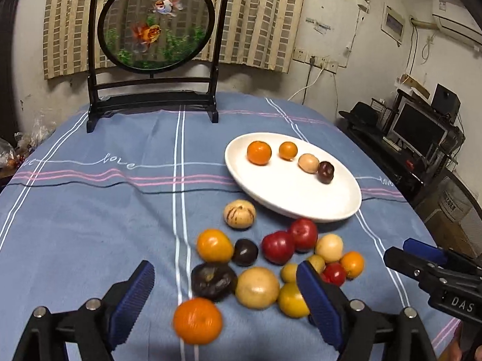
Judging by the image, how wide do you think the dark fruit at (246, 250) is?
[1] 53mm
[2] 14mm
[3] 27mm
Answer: 3
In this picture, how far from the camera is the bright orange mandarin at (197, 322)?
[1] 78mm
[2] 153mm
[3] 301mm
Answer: 2
